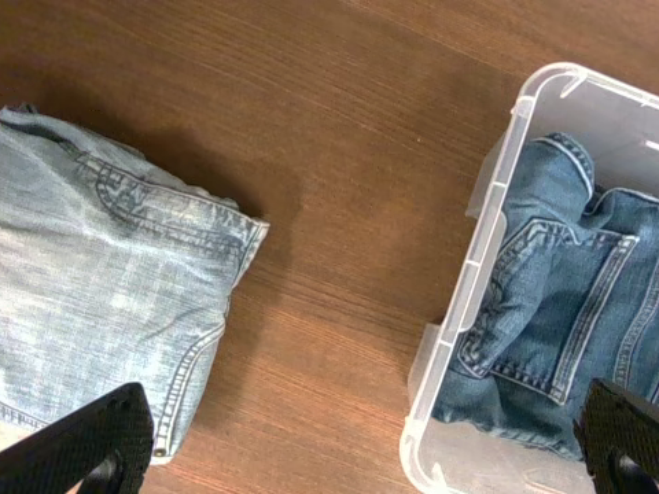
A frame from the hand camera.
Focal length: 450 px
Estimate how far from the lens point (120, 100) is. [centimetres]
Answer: 41.0 centimetres
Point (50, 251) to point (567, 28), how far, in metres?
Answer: 0.484 metres
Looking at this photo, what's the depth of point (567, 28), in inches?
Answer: 15.8 inches
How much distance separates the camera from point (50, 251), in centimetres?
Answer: 35.1 centimetres
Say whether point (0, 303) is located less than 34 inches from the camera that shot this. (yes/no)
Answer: yes
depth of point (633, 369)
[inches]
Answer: 12.8 inches
